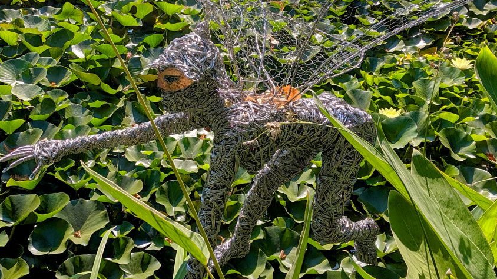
* **front-most of the metal wire figure at (235, 146), the grass blade at (293, 270):** grass blade
* **dist the metal wire figure at (235, 146) to point (292, 162) (feet):** 0.5
* **distance between point (92, 211) and the grass blade at (293, 270) (feet):** 3.0
